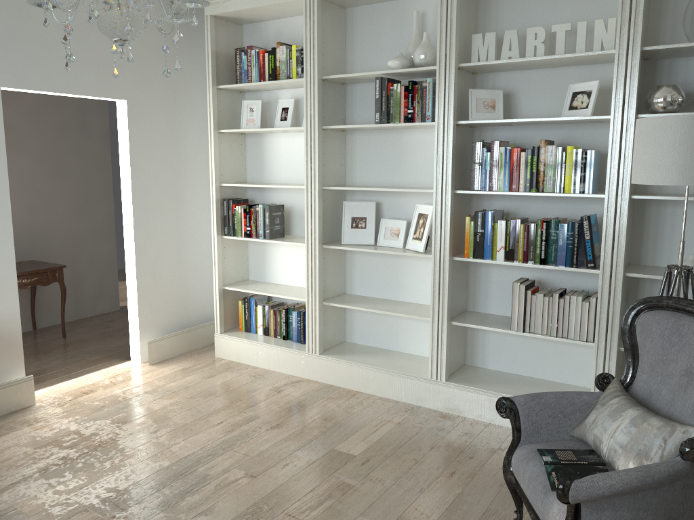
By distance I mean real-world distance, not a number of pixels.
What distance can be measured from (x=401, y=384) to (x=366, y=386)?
0.89 feet

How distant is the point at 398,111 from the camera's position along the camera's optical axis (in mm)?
3746

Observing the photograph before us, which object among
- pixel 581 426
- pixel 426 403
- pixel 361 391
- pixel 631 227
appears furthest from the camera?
pixel 361 391

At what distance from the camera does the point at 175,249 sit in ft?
16.1

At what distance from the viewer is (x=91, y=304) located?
6.12 meters

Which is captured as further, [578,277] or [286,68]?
[286,68]

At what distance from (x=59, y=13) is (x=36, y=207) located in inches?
87.8

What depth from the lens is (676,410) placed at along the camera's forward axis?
2.19 metres

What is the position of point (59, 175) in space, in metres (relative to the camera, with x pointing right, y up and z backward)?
(-2.73, 0.81, -5.71)

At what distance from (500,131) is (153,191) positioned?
2633 millimetres

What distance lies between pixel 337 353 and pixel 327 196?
44.3 inches

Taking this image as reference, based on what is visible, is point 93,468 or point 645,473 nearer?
point 645,473

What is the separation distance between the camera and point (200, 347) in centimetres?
509

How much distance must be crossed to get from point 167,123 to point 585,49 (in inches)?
121

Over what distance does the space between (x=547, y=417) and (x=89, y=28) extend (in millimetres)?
3769

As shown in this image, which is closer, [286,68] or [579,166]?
[579,166]

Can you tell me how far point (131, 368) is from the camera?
180 inches

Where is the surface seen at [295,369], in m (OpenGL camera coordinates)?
(-0.38, -0.80, -4.42)

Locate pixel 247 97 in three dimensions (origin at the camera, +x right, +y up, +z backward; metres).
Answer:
(-0.80, 1.30, -4.82)

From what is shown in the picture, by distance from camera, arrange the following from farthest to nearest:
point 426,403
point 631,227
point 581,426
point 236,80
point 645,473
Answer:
point 236,80 → point 426,403 → point 631,227 → point 581,426 → point 645,473

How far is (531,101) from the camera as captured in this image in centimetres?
363

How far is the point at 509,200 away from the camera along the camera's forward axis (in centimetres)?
378

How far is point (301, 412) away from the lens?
378 cm
